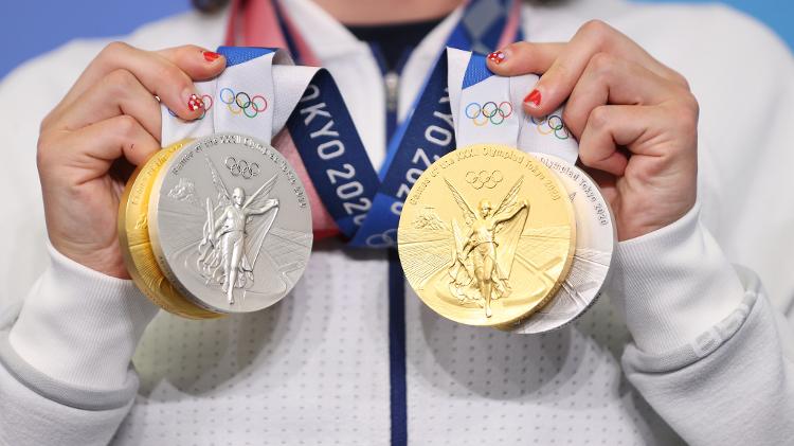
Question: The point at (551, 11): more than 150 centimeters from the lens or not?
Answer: No.

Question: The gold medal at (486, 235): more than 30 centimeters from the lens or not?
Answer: Yes.

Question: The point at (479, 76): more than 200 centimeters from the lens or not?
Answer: No.

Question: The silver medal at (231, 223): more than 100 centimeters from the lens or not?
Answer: No.

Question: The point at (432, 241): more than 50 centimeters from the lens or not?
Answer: Yes.

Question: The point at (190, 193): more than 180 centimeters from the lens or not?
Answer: No.

